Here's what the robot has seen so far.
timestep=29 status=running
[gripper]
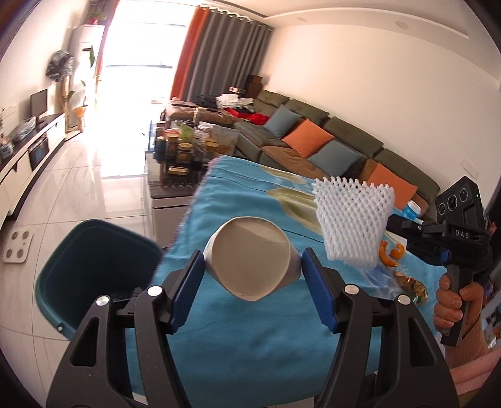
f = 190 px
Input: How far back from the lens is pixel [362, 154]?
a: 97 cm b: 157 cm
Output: b
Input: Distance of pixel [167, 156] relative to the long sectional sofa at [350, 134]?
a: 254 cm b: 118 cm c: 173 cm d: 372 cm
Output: c
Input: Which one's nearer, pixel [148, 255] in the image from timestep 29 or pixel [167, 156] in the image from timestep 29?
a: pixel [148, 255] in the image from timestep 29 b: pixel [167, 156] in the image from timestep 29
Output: a
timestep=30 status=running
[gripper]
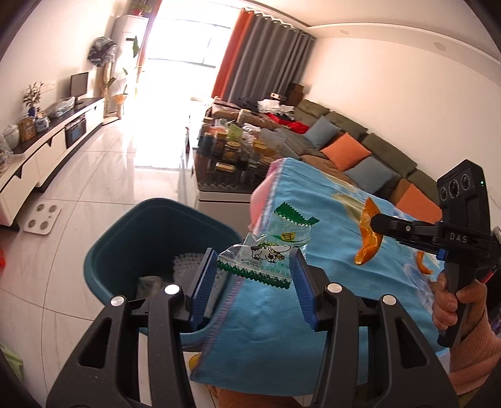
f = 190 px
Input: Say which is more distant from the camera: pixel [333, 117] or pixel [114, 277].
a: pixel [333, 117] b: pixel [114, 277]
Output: a
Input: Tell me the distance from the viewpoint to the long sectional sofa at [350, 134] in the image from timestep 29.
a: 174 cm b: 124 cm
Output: a
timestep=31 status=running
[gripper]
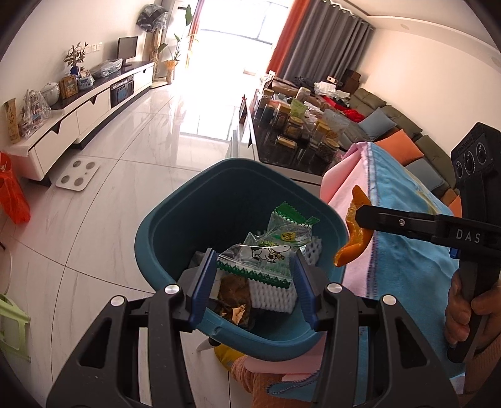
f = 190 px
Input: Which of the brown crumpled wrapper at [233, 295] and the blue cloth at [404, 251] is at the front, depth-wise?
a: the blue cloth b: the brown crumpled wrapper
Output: a
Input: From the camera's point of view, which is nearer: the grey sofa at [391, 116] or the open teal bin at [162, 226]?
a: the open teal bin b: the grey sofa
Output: a
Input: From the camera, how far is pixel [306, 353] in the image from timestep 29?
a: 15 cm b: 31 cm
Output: a
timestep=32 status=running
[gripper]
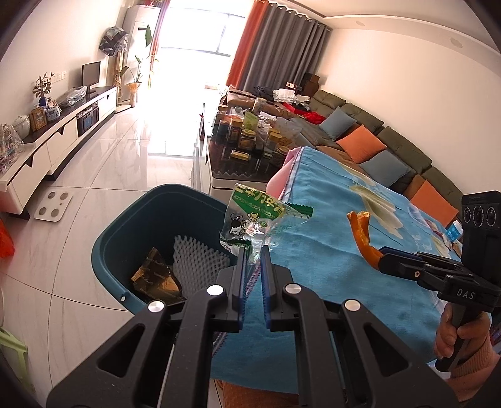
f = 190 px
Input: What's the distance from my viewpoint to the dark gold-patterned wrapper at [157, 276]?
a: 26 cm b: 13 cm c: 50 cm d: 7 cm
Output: a
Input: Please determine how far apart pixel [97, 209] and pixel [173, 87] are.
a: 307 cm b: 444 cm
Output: a
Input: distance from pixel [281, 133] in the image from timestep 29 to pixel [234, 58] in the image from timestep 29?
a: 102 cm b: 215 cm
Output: b
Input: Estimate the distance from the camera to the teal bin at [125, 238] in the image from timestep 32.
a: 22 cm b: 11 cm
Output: a
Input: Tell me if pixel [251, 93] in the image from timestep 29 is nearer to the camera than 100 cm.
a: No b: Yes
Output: a
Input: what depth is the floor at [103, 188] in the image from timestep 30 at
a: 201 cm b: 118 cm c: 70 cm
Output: b
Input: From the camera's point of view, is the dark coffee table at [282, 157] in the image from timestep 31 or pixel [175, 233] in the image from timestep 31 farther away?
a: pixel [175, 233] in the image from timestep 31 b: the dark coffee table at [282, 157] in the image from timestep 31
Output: b
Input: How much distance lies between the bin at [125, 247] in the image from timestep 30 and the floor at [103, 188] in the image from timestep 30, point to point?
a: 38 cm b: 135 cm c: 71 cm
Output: b
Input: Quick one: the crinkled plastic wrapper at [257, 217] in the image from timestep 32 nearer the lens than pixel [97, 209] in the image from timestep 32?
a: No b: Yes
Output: b
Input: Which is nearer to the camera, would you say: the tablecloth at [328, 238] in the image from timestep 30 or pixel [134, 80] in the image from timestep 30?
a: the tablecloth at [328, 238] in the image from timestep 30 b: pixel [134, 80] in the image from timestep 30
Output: a
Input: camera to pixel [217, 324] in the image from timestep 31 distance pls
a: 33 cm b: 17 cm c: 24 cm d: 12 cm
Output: d
